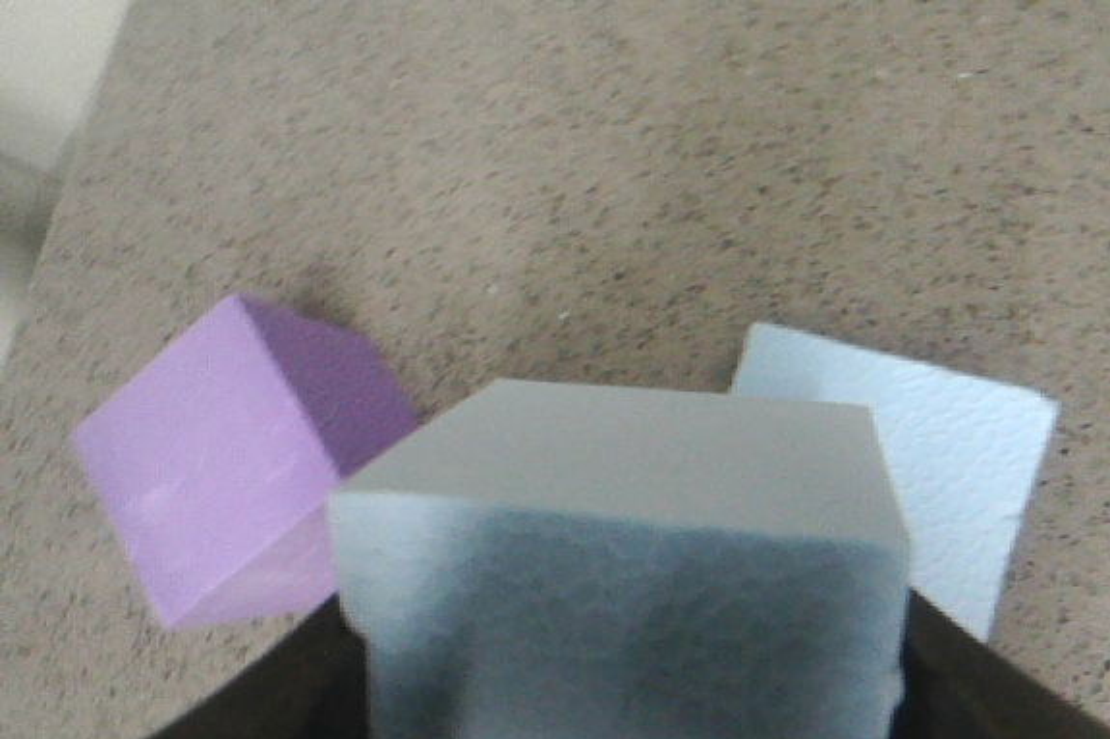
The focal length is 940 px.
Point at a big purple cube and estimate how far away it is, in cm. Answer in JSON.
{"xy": [217, 454], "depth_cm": 23.1}
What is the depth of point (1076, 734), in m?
0.079
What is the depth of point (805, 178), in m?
0.257
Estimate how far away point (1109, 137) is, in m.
0.235
